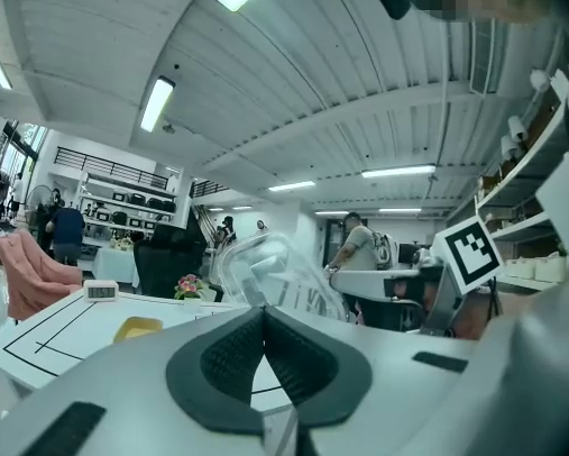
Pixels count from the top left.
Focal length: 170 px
The estimated depth of point (336, 152) from the camera is 10 ft.
The estimated depth of point (369, 200) from the camera is 16 ft.
The camera is separated from point (420, 203) by 14 ft.
Point (253, 127) is farther from the camera than point (183, 81) by 3 ft.
